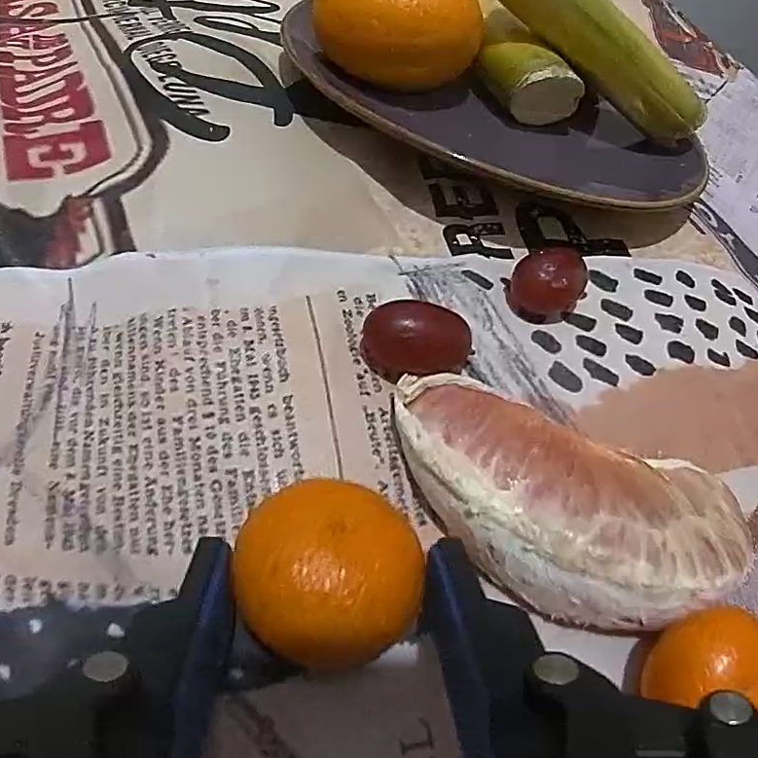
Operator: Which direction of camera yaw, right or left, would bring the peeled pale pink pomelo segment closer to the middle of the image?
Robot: right
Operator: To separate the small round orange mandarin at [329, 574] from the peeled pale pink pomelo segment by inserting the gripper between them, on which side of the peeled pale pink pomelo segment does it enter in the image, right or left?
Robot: left
